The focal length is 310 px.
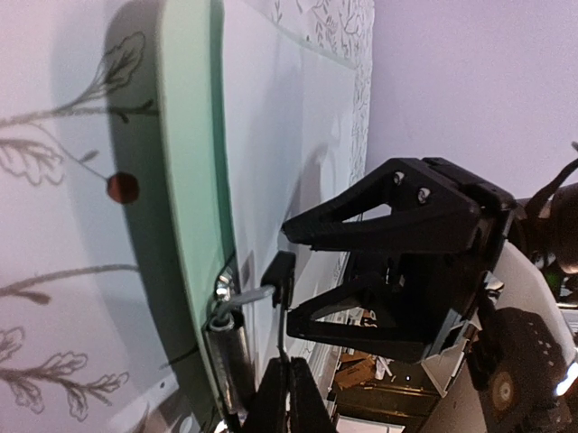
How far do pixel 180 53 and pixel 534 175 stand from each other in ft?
2.798

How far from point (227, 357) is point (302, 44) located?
0.134m

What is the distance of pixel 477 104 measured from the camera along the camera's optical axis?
60.4cm

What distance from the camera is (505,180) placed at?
0.638 meters

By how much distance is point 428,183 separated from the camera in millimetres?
128

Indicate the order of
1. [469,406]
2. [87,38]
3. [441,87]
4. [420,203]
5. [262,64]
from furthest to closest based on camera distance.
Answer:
1. [469,406]
2. [441,87]
3. [420,203]
4. [262,64]
5. [87,38]

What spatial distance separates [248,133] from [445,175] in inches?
4.06

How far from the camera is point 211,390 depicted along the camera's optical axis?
0.090 metres

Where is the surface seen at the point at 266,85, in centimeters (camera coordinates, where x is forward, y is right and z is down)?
(9.8, -0.7, -4.3)

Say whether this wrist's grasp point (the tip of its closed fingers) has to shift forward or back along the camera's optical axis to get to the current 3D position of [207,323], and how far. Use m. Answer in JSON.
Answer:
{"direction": "back", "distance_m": 0.022}

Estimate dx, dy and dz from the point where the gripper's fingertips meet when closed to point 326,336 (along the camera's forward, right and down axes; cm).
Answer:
(5.2, 1.9, 1.0)

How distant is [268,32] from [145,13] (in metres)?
0.058

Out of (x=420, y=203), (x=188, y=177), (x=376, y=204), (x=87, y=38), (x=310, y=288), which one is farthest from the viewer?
(x=310, y=288)

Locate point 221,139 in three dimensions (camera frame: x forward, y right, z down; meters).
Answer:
(0.076, -0.017, -0.018)

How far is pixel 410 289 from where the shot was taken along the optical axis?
0.166 metres

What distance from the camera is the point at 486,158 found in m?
0.639

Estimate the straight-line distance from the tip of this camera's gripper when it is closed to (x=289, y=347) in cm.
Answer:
10.4

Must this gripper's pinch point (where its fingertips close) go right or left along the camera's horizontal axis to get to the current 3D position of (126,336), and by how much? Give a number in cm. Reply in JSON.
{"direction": "left", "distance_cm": 3.2}

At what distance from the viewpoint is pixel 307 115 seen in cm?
15.3

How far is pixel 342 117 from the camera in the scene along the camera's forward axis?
0.269 metres

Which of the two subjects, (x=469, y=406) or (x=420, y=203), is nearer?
(x=420, y=203)

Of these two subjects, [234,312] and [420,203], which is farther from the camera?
[420,203]

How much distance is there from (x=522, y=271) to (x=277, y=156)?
0.121m

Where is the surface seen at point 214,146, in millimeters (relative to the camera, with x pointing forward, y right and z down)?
(72, -18, -16)

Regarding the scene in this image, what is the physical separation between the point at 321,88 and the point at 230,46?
0.378ft

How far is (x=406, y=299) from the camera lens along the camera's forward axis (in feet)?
0.551
